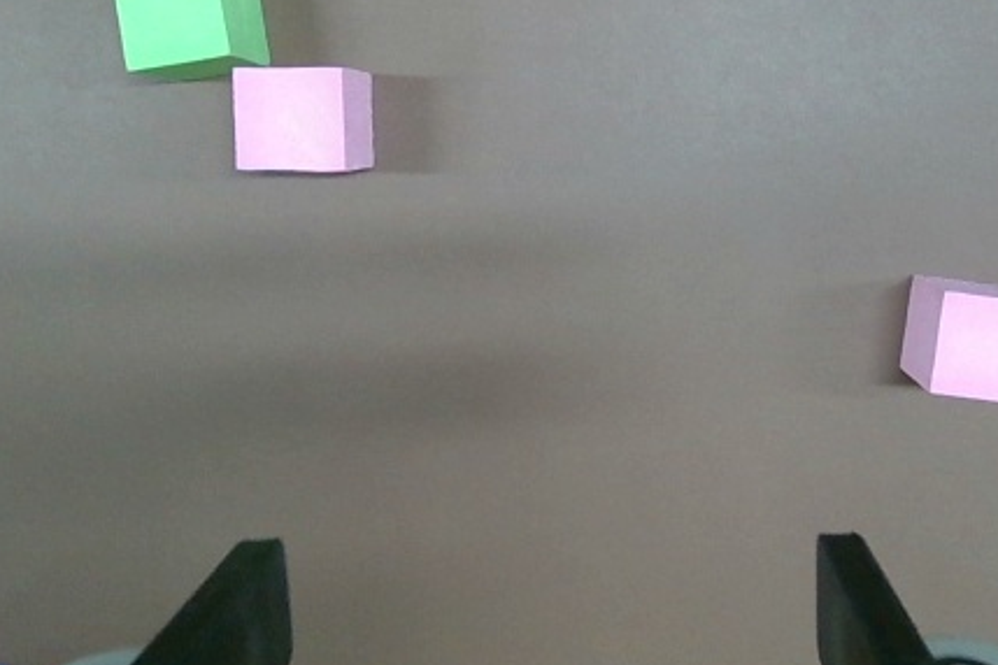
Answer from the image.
How far apart sideways are the gripper tips and the green block at (187,8), and in what direction in centimetres? left by 22.8 centimetres
Checking: how far is the green block at (187,8) from my camera right now in centimetres? 50.6 centimetres
How far forward along the gripper's pointing direction does the pink block at (968,331) sit relative to the gripper's fingertips in centimetres? 35.0 centimetres
Does pointing the jaws straight at the green block at (187,8) require an upward or a downward shift in the gripper camera image? up
What's the left-right separation from the fingertips to the pink block at (968,331) in centimetres? right by 21.8 centimetres
